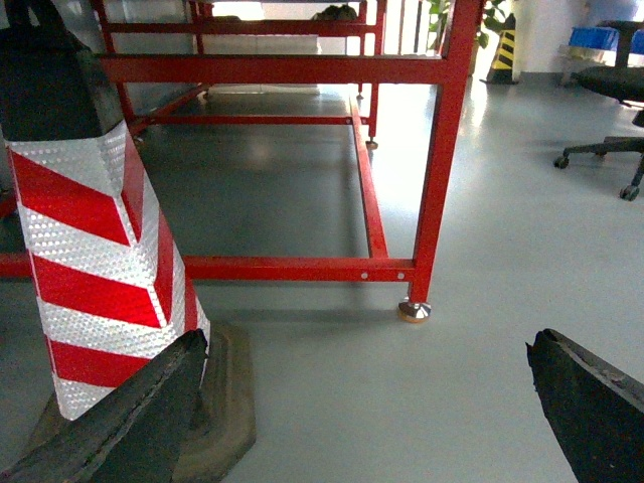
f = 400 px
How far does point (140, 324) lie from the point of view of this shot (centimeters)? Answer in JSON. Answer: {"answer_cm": 57.1}
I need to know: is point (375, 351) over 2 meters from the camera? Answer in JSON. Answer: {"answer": false}
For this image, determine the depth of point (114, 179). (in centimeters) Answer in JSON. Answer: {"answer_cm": 49.4}
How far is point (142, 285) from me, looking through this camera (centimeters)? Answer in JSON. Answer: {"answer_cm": 55.0}
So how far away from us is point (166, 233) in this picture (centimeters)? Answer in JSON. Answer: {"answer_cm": 65.7}
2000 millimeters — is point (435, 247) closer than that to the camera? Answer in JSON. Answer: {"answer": true}
